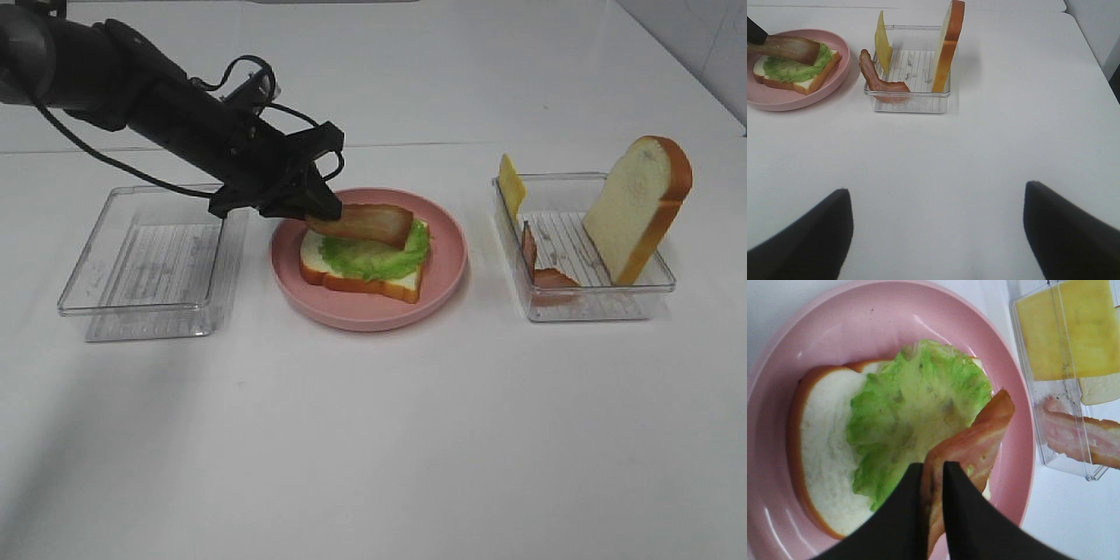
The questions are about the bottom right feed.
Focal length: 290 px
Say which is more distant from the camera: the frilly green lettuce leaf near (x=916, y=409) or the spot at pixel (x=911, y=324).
Looks like the spot at pixel (x=911, y=324).
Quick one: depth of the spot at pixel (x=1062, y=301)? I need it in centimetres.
The camera is 23.9 cm from the spot at pixel (x=1062, y=301).
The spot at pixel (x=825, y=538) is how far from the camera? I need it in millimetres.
Its depth is about 157 mm.
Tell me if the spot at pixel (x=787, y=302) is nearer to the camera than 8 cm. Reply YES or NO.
NO
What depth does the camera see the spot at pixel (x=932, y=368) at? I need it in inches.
Roughly 6.9 in from the viewpoint.
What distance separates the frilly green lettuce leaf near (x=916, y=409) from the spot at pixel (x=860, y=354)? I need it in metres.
0.048 m
